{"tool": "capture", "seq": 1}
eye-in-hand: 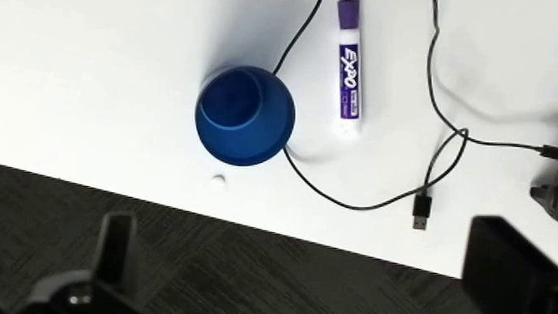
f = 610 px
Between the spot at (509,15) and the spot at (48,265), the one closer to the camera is the spot at (509,15).
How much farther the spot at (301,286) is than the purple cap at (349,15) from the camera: 0.836 meters.
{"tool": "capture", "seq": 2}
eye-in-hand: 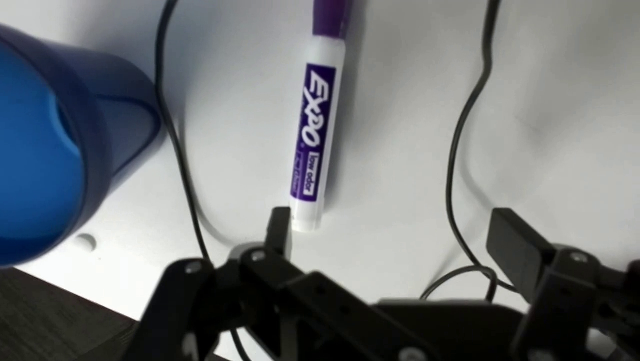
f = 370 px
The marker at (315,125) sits 0.173 meters from the camera.
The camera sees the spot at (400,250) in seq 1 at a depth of 0.605 meters.
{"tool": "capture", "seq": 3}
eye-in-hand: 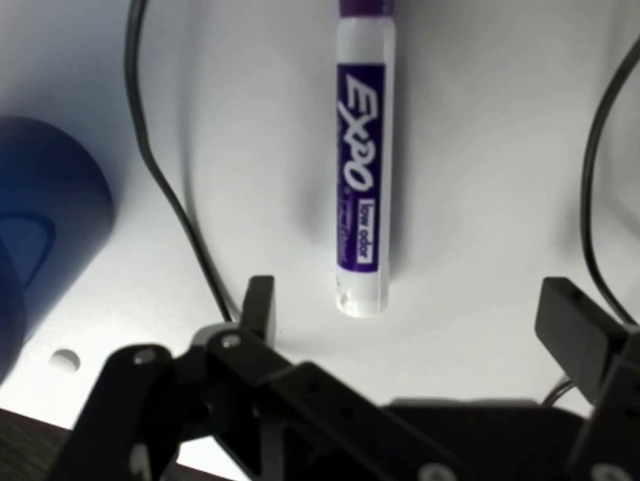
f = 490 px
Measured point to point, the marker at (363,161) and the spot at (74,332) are 0.136 meters apart.
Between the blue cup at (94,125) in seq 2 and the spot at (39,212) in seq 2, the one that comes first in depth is the blue cup at (94,125) in seq 2.
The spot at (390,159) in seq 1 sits 0.581 meters from the camera.
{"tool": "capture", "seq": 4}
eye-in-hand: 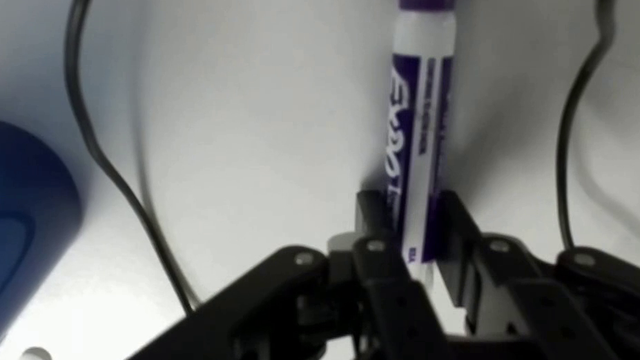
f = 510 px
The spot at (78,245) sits 0.183 meters from the camera.
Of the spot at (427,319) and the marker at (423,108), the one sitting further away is the marker at (423,108).
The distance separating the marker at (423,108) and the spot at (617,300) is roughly 0.064 meters.
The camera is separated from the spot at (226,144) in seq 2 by 0.194 meters.
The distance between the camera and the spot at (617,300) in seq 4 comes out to 0.110 meters.
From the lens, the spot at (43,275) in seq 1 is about 1.192 meters away.
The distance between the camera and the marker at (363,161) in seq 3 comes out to 0.151 meters.
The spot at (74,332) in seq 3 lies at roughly 0.196 meters from the camera.
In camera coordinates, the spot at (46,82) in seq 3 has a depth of 0.165 meters.
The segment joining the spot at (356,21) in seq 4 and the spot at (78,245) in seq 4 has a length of 0.126 meters.
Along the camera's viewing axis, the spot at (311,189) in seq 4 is 0.175 meters out.
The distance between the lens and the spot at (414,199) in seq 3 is 0.172 meters.
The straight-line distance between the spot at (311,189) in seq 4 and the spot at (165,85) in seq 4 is 0.059 meters.
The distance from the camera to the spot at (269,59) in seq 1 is 0.538 meters.
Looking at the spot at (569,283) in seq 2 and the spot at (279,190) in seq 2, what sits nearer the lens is the spot at (569,283) in seq 2.
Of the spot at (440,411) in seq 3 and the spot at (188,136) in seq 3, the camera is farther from the spot at (188,136) in seq 3.
